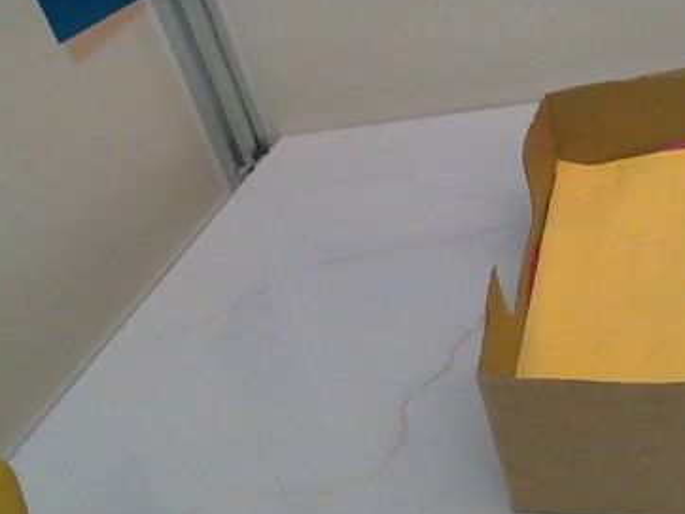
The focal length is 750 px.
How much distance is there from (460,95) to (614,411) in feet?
1.299

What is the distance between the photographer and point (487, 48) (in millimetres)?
530

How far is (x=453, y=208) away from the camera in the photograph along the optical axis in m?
0.412

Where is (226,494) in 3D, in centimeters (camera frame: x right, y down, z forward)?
(-4.3, 8.9, 28.5)

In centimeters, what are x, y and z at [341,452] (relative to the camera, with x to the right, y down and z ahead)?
(0.0, 7.3, 28.4)

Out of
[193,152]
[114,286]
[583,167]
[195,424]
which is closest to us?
[195,424]

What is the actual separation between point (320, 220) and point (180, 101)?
0.651 feet

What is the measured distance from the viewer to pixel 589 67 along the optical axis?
0.513 meters

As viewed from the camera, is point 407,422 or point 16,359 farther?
point 16,359

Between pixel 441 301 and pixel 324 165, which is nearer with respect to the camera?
pixel 441 301

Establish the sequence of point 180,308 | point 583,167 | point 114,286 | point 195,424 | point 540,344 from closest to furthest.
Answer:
point 540,344
point 195,424
point 583,167
point 180,308
point 114,286

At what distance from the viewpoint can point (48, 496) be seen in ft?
1.029

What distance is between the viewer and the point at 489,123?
492 mm

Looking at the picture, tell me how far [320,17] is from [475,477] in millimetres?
401

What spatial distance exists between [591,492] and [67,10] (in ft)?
1.396

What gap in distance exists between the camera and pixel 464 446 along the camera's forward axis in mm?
268

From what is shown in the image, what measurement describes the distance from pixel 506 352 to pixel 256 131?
1.378 ft

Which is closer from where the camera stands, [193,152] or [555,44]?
[555,44]

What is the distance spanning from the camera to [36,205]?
0.450 metres

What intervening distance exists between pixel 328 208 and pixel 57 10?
213 millimetres

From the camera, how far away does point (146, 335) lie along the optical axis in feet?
1.301

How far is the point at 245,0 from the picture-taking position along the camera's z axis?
569 millimetres

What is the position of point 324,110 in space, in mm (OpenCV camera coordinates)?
(-14, -120, 603)
